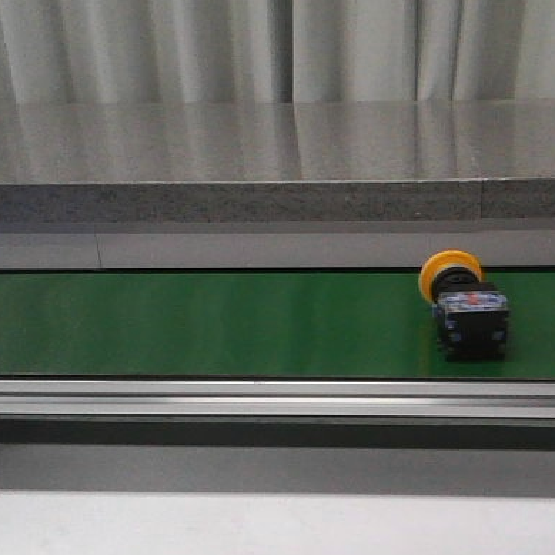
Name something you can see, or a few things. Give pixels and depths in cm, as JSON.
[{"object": "aluminium conveyor front rail", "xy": [144, 400], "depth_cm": 36.9}]
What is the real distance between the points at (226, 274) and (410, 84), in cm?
84.3
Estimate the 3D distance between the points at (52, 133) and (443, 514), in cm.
121.0
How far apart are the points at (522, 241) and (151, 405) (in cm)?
42.5
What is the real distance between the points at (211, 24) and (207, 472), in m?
1.05
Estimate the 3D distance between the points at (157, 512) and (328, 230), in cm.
38.2
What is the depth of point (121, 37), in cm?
121.6
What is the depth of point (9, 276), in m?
0.49
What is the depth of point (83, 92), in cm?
133.1
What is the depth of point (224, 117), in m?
1.27
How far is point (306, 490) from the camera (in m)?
0.38
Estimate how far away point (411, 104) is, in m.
1.21
